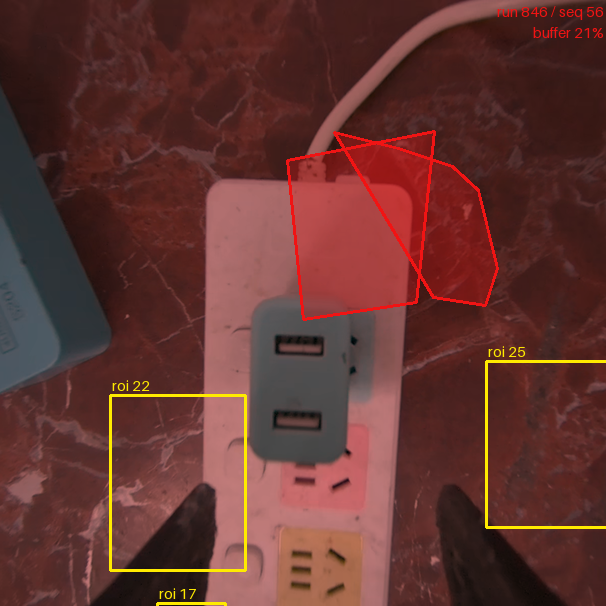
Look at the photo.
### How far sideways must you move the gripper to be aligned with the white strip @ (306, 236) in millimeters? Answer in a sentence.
Centering the tool tip on the white strip @ (306, 236) calls for a sideways translation of 4 millimetres left.

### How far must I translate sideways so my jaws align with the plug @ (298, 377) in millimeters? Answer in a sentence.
The sideways correction needed to align the end effector with the plug @ (298, 377) is 5 millimetres left.

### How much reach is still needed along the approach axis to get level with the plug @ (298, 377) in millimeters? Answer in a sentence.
In the gripper's forward direction, the gap from the tips to the plug @ (298, 377) measures 9 millimetres.

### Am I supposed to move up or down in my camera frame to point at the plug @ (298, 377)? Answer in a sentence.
In the camera picture, the vertical way to aim at the plug @ (298, 377) is up.

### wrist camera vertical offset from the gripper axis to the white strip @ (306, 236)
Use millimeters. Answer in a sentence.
In the gripper frame, the vertical correction needed to align with the white strip @ (306, 236) is 51 millimetres up.

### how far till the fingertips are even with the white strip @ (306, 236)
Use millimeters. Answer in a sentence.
Along the gripper's pointing direction, the white strip @ (306, 236) lies ahead of the fingertips by 65 millimetres.

